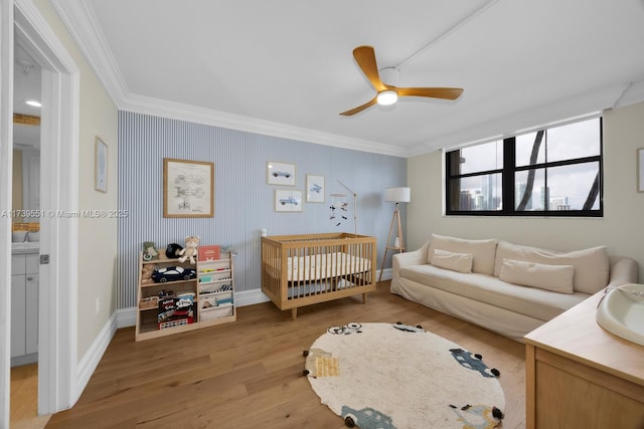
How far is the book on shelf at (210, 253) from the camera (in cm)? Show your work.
Opposite edges: (197, 253), (220, 253)
Actual size: about 25.3 cm
Size in pixels = 220 - 197 = 23 px
Focal length: about 250 px
Distance = focal length * actual size / size in pixels = 250 * 25.3 / 23 = 275.0 cm
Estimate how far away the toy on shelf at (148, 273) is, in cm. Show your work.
Opposite edges: (148, 263), (146, 284)
Actual size: about 20.6 cm
Size in pixels = sqrt((148 - 146)^2 + (284 - 263)^2) = 21 px
Distance = focal length * actual size / size in pixels = 250 * 20.6 / 21 = 245.2 cm
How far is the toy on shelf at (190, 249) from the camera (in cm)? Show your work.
Opposite edges: (195, 235), (190, 263)
Actual size: about 30.3 cm
Size in pixels = sqrt((195 - 190)^2 + (263 - 235)^2) = 28 px
Distance = focal length * actual size / size in pixels = 250 * 30.3 / 28 = 270.5 cm
